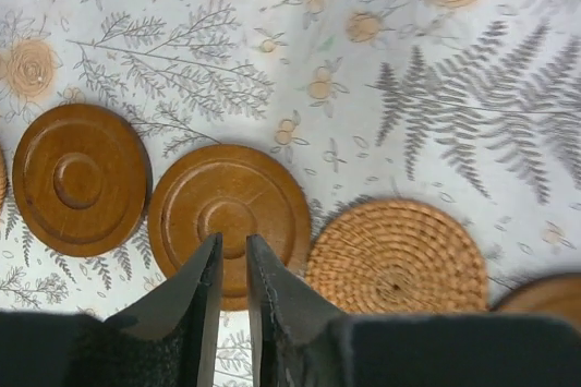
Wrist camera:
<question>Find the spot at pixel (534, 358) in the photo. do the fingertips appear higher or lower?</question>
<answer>higher</answer>
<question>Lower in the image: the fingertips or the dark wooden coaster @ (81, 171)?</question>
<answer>the fingertips</answer>
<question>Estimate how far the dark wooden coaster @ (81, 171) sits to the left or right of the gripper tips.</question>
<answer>left 4.3in</answer>
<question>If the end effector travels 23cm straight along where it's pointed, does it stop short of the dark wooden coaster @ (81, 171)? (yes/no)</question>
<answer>no</answer>
